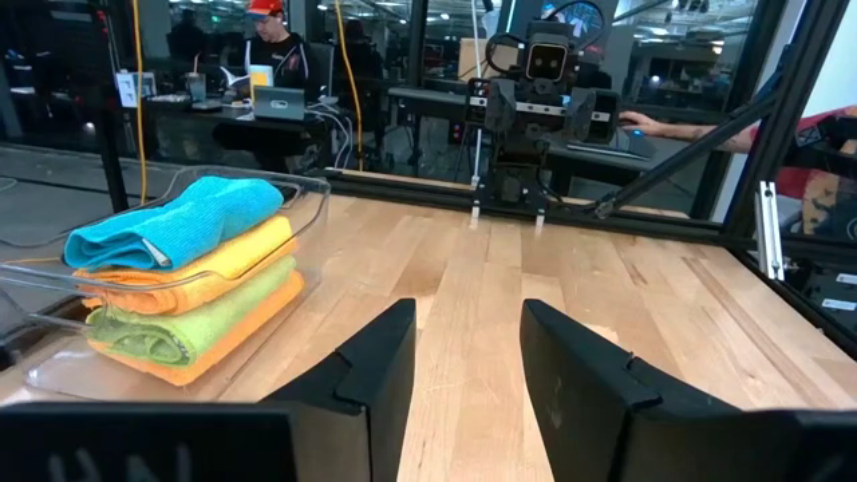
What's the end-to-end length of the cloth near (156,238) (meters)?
Approx. 0.162 m
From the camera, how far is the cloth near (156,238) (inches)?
Approx. 11.2 in
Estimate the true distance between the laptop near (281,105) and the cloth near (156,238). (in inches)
Approx. 82.7 in
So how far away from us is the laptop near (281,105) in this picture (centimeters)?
Approx. 217.7 cm
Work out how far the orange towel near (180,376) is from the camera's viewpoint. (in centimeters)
Approx. 30.8 cm
